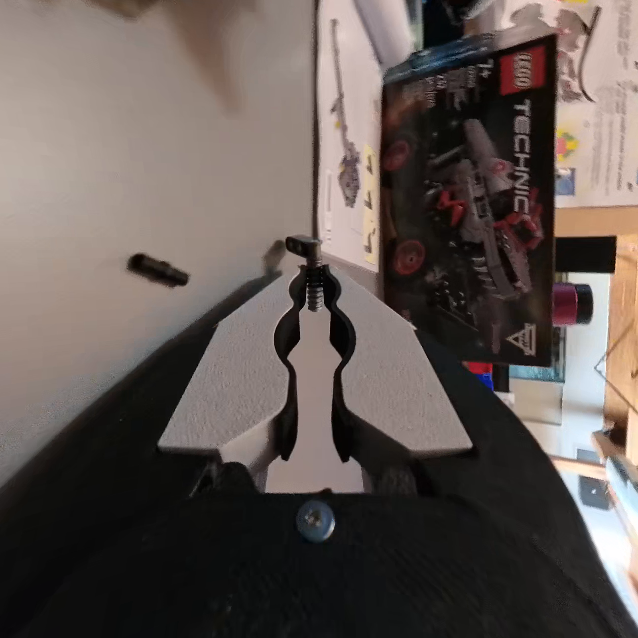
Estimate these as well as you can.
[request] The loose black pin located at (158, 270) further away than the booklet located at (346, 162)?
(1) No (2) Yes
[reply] 1
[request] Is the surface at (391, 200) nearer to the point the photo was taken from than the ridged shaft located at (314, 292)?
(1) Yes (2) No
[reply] 2
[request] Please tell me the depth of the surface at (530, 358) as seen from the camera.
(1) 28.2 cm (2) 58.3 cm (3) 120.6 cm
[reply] 1
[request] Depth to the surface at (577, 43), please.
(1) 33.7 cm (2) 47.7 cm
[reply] 1
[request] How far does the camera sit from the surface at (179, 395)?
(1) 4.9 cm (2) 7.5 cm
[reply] 2
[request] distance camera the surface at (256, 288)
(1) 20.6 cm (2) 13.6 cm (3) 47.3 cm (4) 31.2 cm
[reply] 2
